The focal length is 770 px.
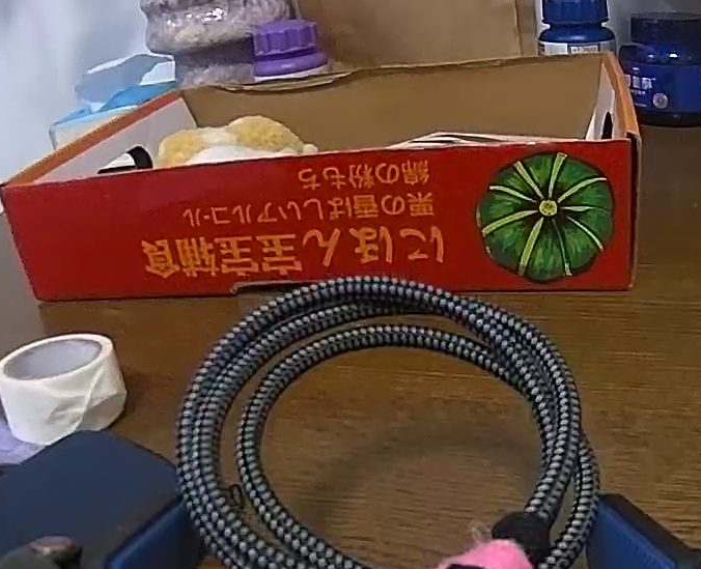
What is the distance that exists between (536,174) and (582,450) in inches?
7.47

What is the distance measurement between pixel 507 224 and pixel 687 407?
115mm

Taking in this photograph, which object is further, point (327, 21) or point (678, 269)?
point (327, 21)

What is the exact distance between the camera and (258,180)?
34.6cm

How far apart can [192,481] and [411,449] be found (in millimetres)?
129

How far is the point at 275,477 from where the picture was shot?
0.248 metres

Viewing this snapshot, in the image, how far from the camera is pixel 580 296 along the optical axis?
1.072 ft

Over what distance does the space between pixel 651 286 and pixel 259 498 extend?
9.69 inches

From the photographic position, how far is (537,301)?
0.330m

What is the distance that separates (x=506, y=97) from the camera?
0.518 m

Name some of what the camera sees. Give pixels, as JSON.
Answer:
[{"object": "coiled braided cable", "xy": [392, 324]}]

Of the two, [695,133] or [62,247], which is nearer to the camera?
[62,247]

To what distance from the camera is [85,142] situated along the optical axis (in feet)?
1.521

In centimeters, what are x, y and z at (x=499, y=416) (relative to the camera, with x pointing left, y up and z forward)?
(-5.1, -4.5, 26.1)

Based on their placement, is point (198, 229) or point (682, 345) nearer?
point (682, 345)

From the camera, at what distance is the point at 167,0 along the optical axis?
2.029 feet

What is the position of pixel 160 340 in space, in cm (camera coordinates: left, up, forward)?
(8.9, -2.6, 35.3)

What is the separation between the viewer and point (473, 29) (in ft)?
1.918
